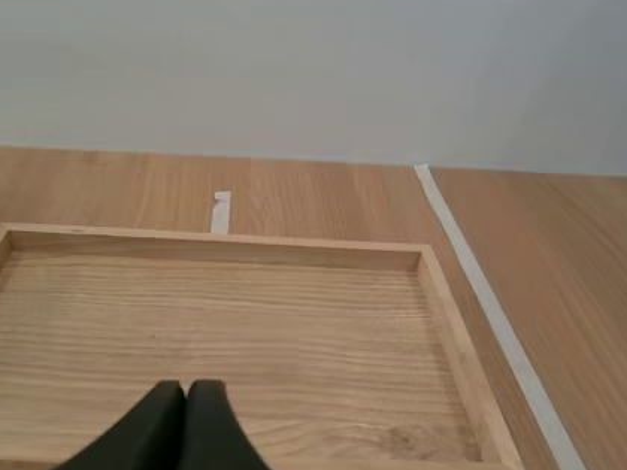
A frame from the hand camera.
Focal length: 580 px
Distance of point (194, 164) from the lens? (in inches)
18.2 inches
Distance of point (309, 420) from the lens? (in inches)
10.2 inches
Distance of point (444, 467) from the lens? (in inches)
9.0 inches
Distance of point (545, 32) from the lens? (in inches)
17.5 inches
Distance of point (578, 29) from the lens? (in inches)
17.5 inches
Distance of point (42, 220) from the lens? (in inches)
14.8 inches
